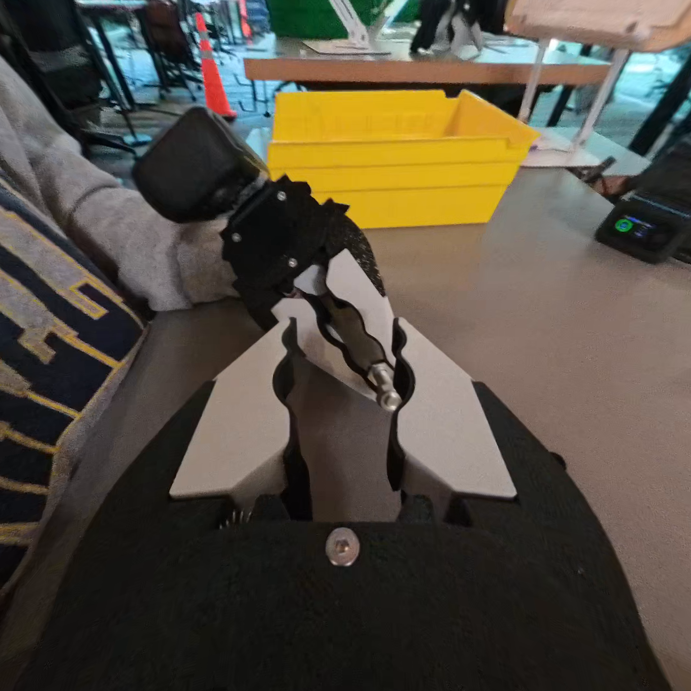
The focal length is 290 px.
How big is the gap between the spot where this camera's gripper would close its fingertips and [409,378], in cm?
6.5

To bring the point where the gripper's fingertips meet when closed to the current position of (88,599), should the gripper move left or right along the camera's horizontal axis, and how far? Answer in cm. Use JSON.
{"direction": "left", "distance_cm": 4.2}

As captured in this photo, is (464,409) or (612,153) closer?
(464,409)

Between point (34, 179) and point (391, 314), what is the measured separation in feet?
0.914

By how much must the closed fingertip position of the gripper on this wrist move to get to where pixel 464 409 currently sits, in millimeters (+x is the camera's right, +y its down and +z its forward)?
(34, 32, -71)

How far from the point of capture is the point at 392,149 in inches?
11.69

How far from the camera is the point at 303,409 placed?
0.218 m

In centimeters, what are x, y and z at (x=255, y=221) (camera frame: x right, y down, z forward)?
(-5.9, -8.1, 19.1)

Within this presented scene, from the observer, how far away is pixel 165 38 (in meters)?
3.144

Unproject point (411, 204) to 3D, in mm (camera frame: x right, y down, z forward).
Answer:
(79, -171, 351)

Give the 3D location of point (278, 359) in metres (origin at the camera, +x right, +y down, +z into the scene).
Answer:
(-0.024, 0.005, 0.103)

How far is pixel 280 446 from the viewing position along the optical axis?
0.072 metres

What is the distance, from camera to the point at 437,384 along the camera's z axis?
0.092 meters

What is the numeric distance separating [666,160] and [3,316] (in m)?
0.594

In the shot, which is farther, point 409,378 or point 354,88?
point 354,88

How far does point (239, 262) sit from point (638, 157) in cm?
77.2

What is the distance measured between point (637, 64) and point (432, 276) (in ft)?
18.838

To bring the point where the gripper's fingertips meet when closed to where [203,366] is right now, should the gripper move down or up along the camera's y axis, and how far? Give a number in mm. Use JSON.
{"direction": "down", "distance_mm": 31}

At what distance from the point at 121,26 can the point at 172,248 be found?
6.782 metres

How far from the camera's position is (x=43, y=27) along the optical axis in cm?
158.3

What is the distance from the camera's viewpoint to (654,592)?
5.99 inches

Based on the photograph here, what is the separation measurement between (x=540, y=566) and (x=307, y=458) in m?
0.160

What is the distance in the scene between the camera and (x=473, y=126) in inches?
16.09

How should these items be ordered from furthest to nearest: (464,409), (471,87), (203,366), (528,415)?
1. (471,87)
2. (203,366)
3. (528,415)
4. (464,409)

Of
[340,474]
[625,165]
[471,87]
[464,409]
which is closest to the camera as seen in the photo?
[464,409]

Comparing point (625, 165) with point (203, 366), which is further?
point (625, 165)

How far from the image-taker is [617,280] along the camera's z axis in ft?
1.034
